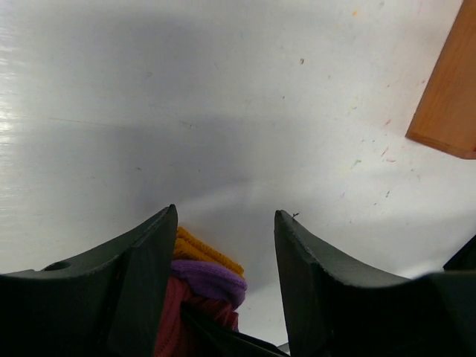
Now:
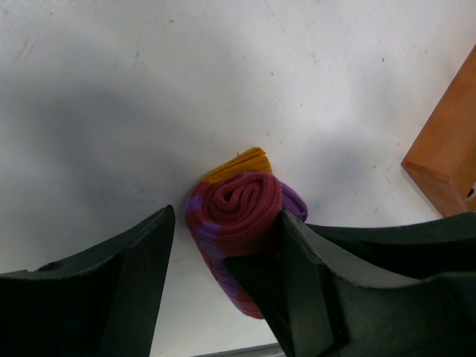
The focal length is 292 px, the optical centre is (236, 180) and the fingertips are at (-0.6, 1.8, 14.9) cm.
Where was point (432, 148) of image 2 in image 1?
[441, 112]
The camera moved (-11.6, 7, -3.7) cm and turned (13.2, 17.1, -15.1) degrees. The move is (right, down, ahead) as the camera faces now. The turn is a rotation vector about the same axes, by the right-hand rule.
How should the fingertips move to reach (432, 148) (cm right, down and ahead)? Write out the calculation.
Match in image 1: (441, 112)
Lens distortion: small
Without the rotation = (441, 112) rotated by (-13.2, -17.1, 15.1) degrees = (331, 222)
Disparity in x = 331 - 432 = -101 px
Pixels from centre = 331 - 236 = 95 px
Depth = (focal length · move right - pixels from centre · move ahead) / disparity = (292 · (-11.6) - 95 · (-3.7)) / (-101) = (-3387.2 - (-351.5)) / (-101) = -3035.7 / (-101) = 30.1 cm
Right of the camera ≈ 20.4 cm
Down from the camera ≈ -3.3 cm
Offset = (right, down, depth) - fingertips = (20.4, -3.3, 30.1) - (-0.6, 1.8, 14.9) = (21.0, -5.1, 15.2) cm
Between the fingers? no
